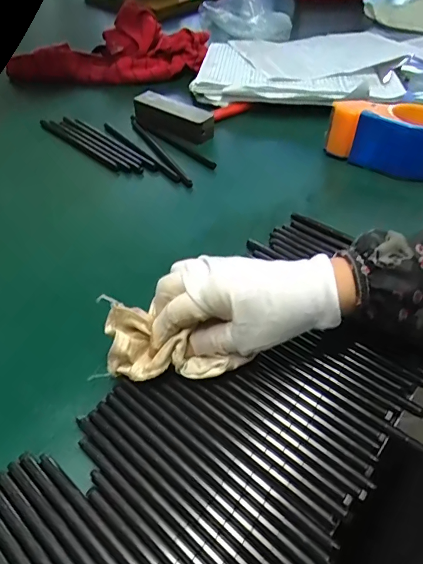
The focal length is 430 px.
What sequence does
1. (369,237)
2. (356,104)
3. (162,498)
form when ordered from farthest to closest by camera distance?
(356,104)
(369,237)
(162,498)

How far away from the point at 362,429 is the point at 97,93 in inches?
25.33

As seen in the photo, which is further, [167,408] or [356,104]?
[356,104]

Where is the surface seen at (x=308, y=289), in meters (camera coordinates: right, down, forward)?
(0.061, 0.005, 0.268)

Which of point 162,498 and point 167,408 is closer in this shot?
point 162,498

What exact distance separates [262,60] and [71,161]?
1.137 ft

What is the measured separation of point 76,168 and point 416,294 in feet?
1.755

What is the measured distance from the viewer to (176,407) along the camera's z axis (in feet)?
0.965

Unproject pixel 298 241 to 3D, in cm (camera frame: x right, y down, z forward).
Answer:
(8.4, -3.9, 41.2)

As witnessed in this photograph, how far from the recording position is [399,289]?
0.262 metres

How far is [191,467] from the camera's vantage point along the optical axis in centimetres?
26.6

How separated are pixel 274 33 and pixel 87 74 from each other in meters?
0.371

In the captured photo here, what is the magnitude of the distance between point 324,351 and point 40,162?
0.546 m

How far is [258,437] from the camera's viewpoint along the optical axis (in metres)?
0.278

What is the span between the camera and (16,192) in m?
0.691

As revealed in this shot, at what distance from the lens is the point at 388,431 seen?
0.280 metres

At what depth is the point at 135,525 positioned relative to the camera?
0.804ft

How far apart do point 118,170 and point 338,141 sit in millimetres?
269

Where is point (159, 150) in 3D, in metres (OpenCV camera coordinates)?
(-0.067, -0.171, 0.551)

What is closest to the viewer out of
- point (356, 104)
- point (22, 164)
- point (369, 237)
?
point (369, 237)

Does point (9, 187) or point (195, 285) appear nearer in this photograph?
point (195, 285)

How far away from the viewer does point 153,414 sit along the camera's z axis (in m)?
0.291

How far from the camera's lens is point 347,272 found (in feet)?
0.902
